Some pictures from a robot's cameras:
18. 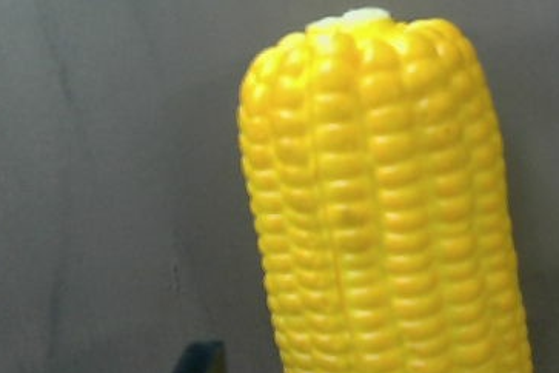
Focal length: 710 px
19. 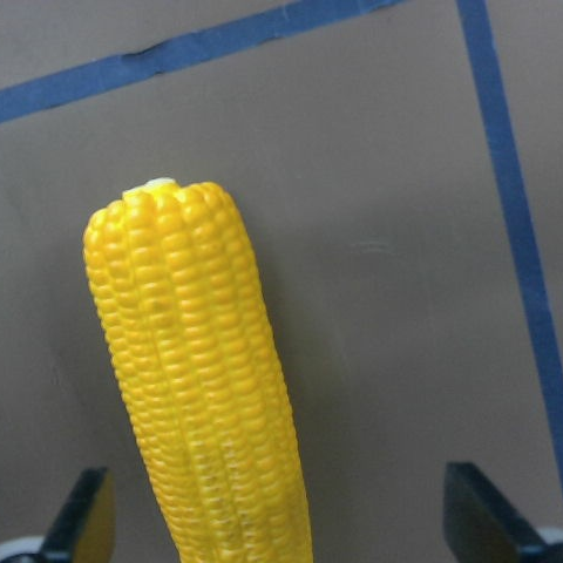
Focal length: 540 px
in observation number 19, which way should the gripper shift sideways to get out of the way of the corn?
right
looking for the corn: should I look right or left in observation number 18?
right
